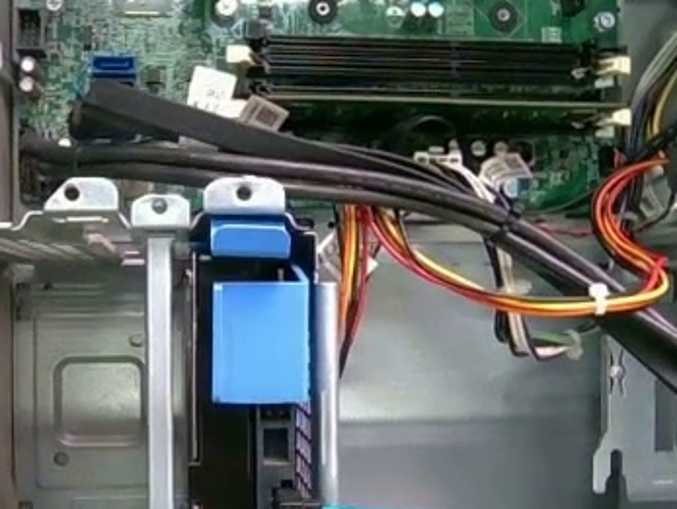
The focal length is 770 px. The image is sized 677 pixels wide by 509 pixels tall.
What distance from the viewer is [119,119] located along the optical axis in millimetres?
244

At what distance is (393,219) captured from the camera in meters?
0.259

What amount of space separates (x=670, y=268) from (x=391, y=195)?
0.401 feet

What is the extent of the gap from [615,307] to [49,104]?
21.6cm

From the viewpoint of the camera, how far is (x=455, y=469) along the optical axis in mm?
334

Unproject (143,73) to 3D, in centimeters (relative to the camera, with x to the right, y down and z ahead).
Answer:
(-7.7, -7.1, 30.3)

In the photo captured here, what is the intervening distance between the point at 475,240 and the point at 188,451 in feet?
0.669

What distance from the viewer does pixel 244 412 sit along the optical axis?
0.166 metres

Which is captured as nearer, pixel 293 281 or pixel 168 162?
pixel 293 281

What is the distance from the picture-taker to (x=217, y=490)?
0.539ft

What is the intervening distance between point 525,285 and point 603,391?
50 mm

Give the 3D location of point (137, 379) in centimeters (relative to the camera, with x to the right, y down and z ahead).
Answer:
(-8.2, 5.1, 30.6)

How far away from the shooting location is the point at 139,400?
1.003ft

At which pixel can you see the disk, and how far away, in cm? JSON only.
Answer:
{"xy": [256, 344], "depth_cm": 16.3}

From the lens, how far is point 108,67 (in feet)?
0.973

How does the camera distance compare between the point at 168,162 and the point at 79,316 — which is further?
the point at 79,316

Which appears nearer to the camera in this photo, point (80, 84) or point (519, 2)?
point (80, 84)

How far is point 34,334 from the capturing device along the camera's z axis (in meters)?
0.299
